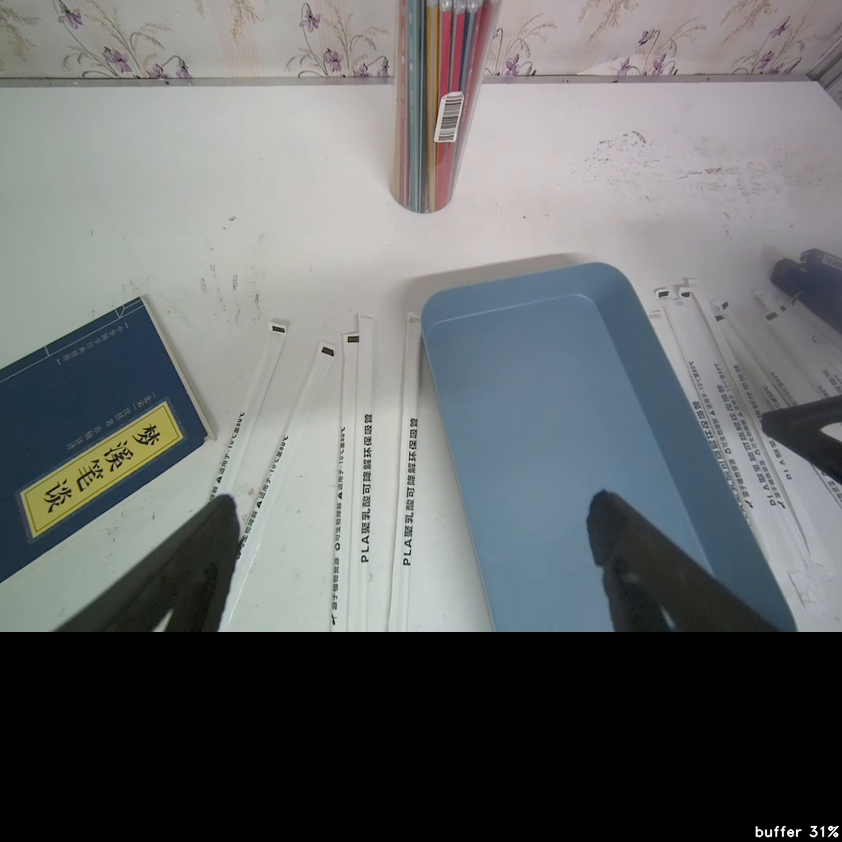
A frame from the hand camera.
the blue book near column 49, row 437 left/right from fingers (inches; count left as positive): 9.9
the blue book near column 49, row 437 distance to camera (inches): 9.4
